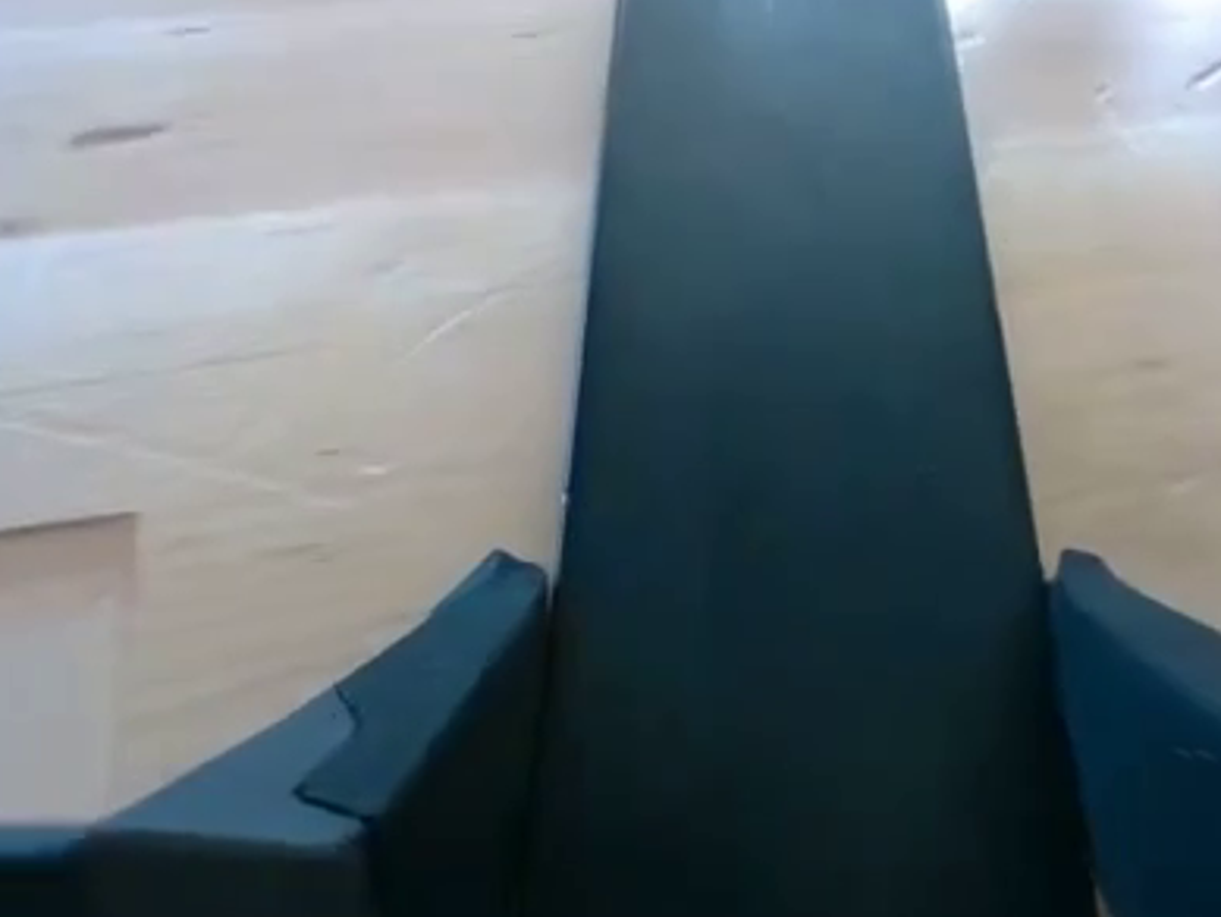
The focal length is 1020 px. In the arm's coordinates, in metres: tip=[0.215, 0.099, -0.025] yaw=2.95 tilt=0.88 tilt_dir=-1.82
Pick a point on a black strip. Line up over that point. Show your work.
Black strip: pixel (808, 830)
Going straight down, the gripper lands at: (788, 610)
Error right in the picture: about -0.001 m
Error up in the picture: about -0.025 m
Picture right, in the arm's axes = (cos(yaw), sin(yaw)) = (cos(2.95), sin(2.95)) = (-0.982, 0.190)
Picture up, in the arm's axes = (-sin(yaw), cos(yaw)) = (-0.190, -0.982)
Move = error right * picture right + error up * picture up = -0.001 * (-0.982, 0.190) + (-0.025) * (-0.190, -0.982) = (0.006, 0.024) m
New position = tip + move = (0.215, 0.099) + (0.006, 0.024) = (0.221, 0.123) m
Distance to move = sqrt(0.006^2 + 0.024^2) = 0.025 m
Already lined up (within 0.02 m)? 0.025 >= 0.02, so no
